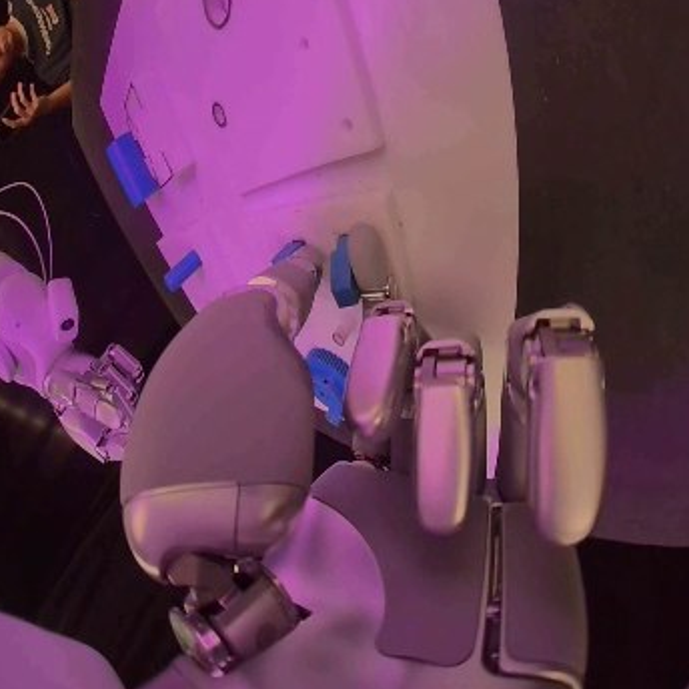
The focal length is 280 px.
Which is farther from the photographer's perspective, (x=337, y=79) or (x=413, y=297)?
(x=413, y=297)

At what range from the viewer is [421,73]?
0.080 m

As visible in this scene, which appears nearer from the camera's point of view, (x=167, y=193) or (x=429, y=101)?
(x=429, y=101)

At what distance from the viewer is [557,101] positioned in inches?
2.45

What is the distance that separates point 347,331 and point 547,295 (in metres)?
0.125

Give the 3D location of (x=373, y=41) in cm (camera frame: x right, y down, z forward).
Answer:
(1.1, -9.4, 7.9)

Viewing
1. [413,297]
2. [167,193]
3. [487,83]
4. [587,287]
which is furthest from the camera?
[167,193]

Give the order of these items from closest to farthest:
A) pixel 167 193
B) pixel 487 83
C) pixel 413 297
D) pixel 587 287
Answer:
pixel 487 83, pixel 587 287, pixel 413 297, pixel 167 193

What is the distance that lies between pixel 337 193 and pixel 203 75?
0.103 meters

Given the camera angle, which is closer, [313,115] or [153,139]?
[313,115]

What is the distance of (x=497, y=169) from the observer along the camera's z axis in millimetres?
89

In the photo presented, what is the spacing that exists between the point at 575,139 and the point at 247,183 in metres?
0.170

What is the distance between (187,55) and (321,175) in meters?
0.110

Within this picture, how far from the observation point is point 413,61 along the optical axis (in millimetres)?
78

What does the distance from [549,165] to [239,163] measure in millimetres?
162

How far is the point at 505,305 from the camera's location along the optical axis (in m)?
0.124

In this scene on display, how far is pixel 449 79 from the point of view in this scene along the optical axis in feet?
0.252

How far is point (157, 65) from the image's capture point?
125 mm

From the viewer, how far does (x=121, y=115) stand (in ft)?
0.585

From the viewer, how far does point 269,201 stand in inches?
6.23

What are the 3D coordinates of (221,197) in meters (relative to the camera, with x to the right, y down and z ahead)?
(-0.093, -0.086, 0.180)

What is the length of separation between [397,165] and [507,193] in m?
0.049

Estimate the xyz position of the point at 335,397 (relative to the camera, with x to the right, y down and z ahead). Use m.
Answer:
(-0.008, 0.036, 0.232)
